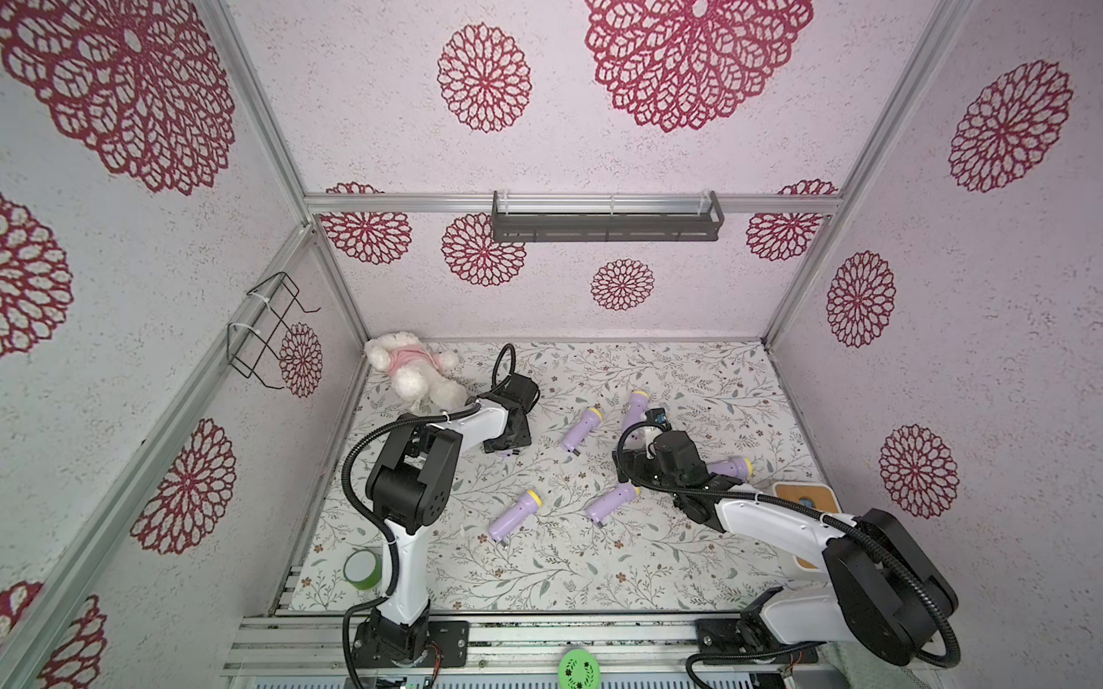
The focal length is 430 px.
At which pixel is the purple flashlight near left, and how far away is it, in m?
(530, 502), 0.889 m
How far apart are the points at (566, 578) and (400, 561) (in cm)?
36.6
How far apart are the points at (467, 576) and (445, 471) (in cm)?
39.2
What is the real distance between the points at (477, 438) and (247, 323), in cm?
46.8
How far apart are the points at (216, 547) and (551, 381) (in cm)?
76.2
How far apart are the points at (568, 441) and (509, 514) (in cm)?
21.2
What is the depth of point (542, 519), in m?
0.90
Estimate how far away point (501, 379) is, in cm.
114.7
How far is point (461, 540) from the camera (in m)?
0.88
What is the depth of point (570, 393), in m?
1.12
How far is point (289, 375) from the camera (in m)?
0.93
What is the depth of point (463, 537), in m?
0.88
